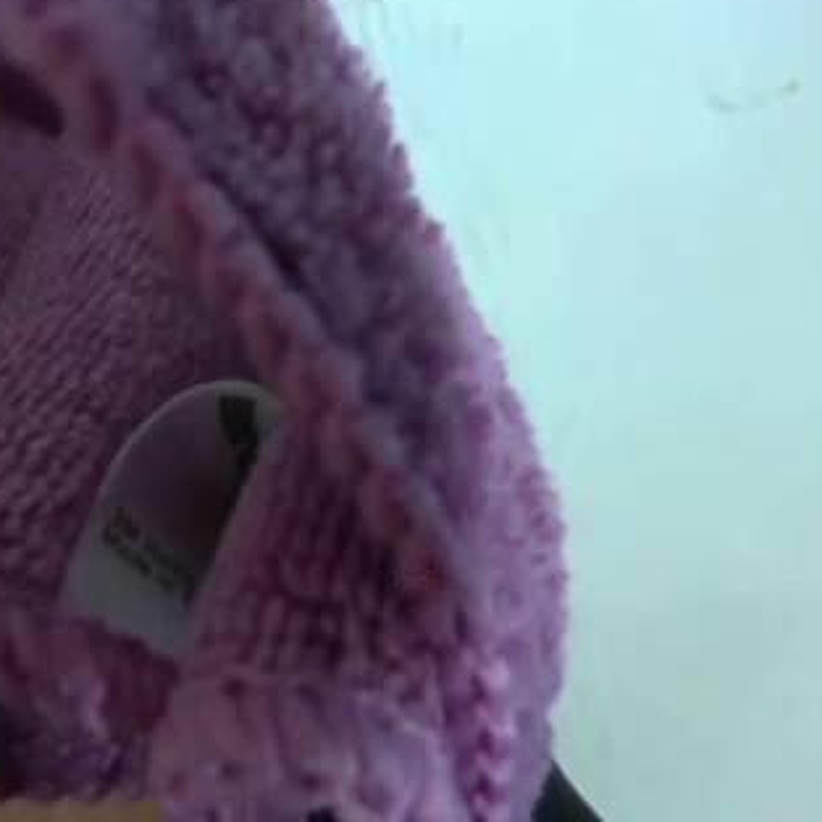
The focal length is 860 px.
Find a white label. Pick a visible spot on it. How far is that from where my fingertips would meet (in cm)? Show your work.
Where the fingertips would meet: pixel (380, 653), depth: about 9.5 cm
White label: pixel (182, 466), depth: about 8.2 cm
Ahead = object depth - fingertip depth = 8.2 - 9.5 = -1.3 cm
Right of the fingertips: about -1.9 cm
Down from the fingertips: about -2.3 cm
Distance = sqrt(ahead^2 + right^2 + down^2) = sqrt((-1.3)^2 + (-1.9)^2 + (-2.3)^2) = 3.3 cm
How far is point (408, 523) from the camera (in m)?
0.071
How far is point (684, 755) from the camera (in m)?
0.688
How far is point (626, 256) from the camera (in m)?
0.428
